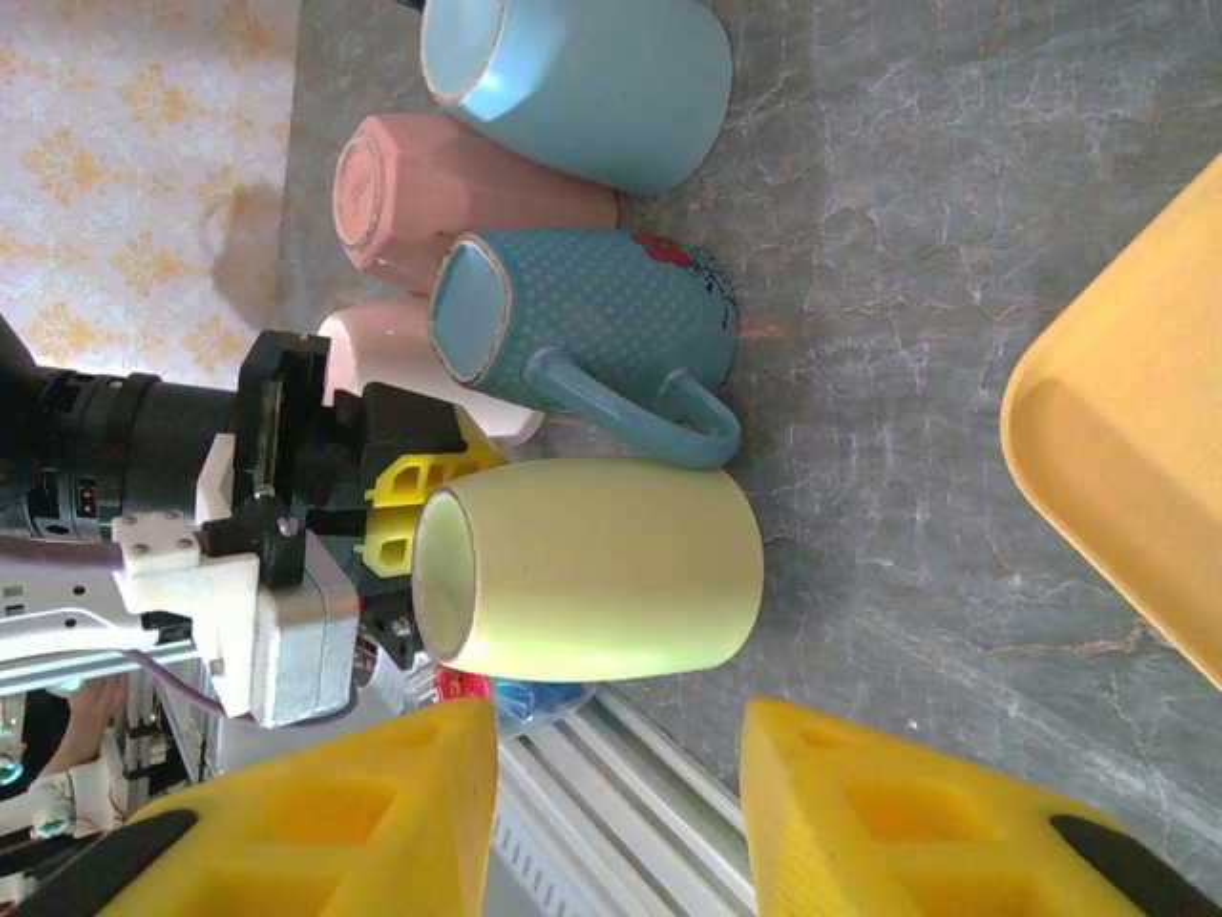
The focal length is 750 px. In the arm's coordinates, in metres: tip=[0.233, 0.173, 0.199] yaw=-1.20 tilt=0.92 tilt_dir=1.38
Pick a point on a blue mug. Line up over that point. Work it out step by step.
Blue mug: pixel (608, 325)
Spot straight below the gripper: (1090, 567)
Gap right in the picture ≈ -0.138 m
Gap up in the picture ≈ 0.079 m
Picture right, in the arm's axes = (cos(yaw), sin(yaw)) = (cos(-1.20), sin(-1.20)) = (0.362, -0.932)
Picture up, in the arm's axes = (-sin(yaw), cos(yaw)) = (0.932, 0.362)
Move = gap right × picture right + gap up × picture up = -0.138 × (0.362, -0.932) + 0.079 × (0.932, 0.362) = (0.024, 0.157) m
New position = tip + move = (0.233, 0.173) + (0.024, 0.157) = (0.257, 0.330) m
Distance to move = √(0.024² + 0.157²) = 0.159 m
Lined up before the move (within 0.02 m)? 0.159 ≥ 0.02, so no
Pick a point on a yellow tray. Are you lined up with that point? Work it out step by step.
Yellow tray: pixel (1114, 400)
Spot straight below the gripper: (1090, 567)
Gap right in the picture ≈ 0.007 m
Gap up in the picture ≈ 0.049 m
Picture right, in the arm's axes = (cos(yaw), sin(yaw)) = (cos(-1.20), sin(-1.20)) = (0.362, -0.932)
Picture up, in the arm's axes = (-sin(yaw), cos(yaw)) = (0.932, 0.362)
Move = gap right × picture right + gap up × picture up = 0.007 × (0.362, -0.932) + 0.049 × (0.932, 0.362) = (0.048, 0.011) m
New position = tip + move = (0.233, 0.173) + (0.048, 0.011) = (0.281, 0.184) m
Distance to move = √(0.048² + 0.011²) = 0.049 m
Lined up (within 0.02 m)? 0.049 ≥ 0.02, so no
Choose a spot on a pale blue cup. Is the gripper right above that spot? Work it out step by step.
Pale blue cup: pixel (608, 90)
Spot straight below the gripper: (1090, 567)
Gap right in the picture ≈ -0.138 m
Gap up in the picture ≈ 0.166 m
Picture right, in the arm's axes = (cos(yaw), sin(yaw)) = (cos(-1.20), sin(-1.20)) = (0.362, -0.932)
Picture up, in the arm's axes = (-sin(yaw), cos(yaw)) = (0.932, 0.362)
Move = gap right × picture right + gap up × picture up = -0.138 × (0.362, -0.932) + 0.166 × (0.932, 0.362) = (0.105, 0.189) m
New position = tip + move = (0.233, 0.173) + (0.105, 0.189) = (0.338, 0.362) m
Distance to move = √(0.105² + 0.189²) = 0.216 m
Lined up (within 0.02 m)? 0.216 ≥ 0.02, so no
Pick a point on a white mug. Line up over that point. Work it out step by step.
White mug: pixel (379, 339)
Spot straight below the gripper: (1090, 567)
Gap right in the picture ≈ -0.261 m
Gap up in the picture ≈ 0.084 m
Picture right, in the arm's axes = (cos(yaw), sin(yaw)) = (cos(-1.20), sin(-1.20)) = (0.362, -0.932)
Picture up, in the arm's axes = (-sin(yaw), cos(yaw)) = (0.932, 0.362)
Move = gap right × picture right + gap up × picture up = -0.261 × (0.362, -0.932) + 0.084 × (0.932, 0.362) = (-0.016, 0.274) m
New position = tip + move = (0.233, 0.173) + (-0.016, 0.274) = (0.217, 0.447) m
Distance to move = √((-0.016)² + 0.274²) = 0.274 m
Lined up before the move (within 0.02 m)? 0.274 ≥ 0.02, so no
